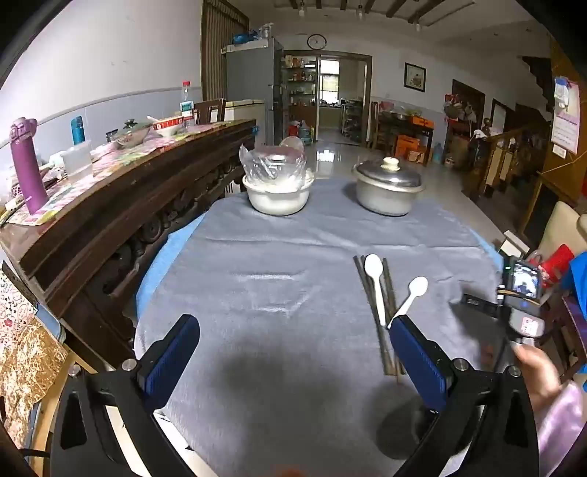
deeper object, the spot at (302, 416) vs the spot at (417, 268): the spot at (417, 268)
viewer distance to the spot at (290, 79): 3.57 metres
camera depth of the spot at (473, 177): 2.32 metres
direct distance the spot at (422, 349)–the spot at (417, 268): 0.39 metres
